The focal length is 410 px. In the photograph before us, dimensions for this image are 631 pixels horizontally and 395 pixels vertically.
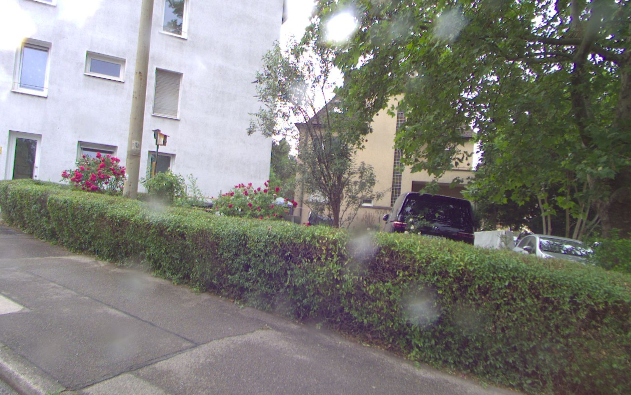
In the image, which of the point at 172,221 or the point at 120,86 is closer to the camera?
the point at 172,221

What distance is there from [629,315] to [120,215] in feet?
20.8

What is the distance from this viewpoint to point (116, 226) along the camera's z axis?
21.4 feet

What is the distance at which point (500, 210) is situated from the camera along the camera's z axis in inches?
916

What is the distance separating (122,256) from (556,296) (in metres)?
6.08

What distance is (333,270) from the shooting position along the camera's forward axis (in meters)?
4.41

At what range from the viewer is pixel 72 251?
24.4 feet

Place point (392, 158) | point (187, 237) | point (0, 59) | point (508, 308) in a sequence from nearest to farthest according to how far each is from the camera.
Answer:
point (508, 308) → point (187, 237) → point (0, 59) → point (392, 158)

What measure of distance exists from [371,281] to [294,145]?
3640mm

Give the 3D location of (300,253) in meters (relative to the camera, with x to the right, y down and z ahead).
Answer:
(-0.17, 0.61, 4.69)

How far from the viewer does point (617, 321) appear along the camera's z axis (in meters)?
3.25

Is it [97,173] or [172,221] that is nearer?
[172,221]

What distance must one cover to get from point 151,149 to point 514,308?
1252cm

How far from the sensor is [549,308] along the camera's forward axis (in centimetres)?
362

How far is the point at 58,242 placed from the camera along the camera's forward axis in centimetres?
796

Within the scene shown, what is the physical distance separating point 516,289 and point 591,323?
1.78ft

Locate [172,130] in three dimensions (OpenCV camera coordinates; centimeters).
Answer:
(-487, -219, 1387)

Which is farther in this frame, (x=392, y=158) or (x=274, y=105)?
(x=392, y=158)

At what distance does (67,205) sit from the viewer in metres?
7.32

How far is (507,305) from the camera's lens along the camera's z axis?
3.57m

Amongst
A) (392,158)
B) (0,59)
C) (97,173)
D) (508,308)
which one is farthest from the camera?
(392,158)

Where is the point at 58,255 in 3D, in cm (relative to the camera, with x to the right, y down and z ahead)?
(-461, 100, 709)

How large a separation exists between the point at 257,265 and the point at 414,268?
1.90 m
